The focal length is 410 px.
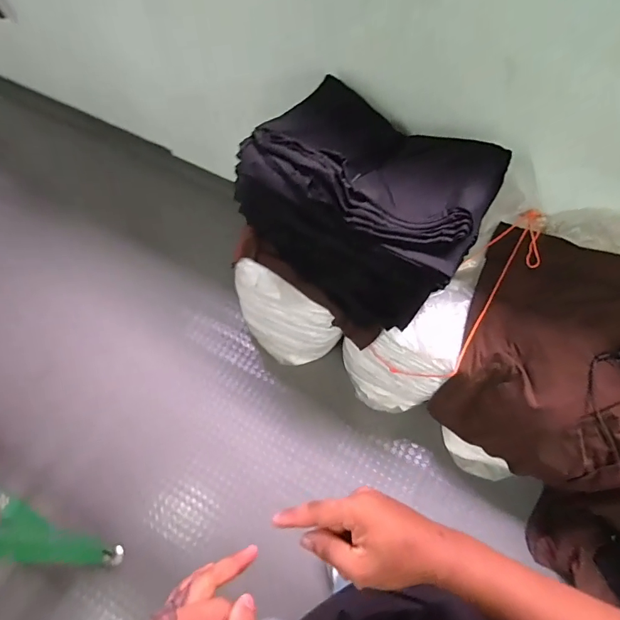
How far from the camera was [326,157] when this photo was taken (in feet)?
2.857

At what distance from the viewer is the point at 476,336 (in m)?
1.062

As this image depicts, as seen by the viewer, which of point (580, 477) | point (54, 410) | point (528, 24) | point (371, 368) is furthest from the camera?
point (54, 410)

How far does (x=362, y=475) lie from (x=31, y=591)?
1.071 m

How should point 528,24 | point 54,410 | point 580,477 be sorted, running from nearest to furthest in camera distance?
point 528,24
point 580,477
point 54,410

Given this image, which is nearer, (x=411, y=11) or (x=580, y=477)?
(x=411, y=11)

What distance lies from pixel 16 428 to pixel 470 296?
1.596 metres

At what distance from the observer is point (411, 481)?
4.469 ft

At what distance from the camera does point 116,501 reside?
135.0 cm

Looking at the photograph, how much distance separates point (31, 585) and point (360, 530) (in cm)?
139.3

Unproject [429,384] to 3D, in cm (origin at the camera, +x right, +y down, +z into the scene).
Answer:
(35.2, 21.9, 119.7)

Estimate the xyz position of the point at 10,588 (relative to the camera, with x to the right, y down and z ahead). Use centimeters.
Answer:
(-89.4, 83.4, 121.7)

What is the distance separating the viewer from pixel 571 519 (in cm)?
122.0

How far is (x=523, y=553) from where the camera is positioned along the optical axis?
126.9cm

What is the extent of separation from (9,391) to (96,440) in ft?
1.362

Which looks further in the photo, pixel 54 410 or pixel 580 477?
pixel 54 410

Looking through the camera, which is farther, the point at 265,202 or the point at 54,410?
the point at 54,410

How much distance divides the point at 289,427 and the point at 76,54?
68.21 inches

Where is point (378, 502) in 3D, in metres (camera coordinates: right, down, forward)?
(0.065, 0.183, 0.386)

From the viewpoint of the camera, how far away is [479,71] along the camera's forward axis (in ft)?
3.150

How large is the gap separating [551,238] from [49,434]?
1.727 metres

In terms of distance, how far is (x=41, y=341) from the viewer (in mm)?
1667

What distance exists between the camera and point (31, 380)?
1574mm
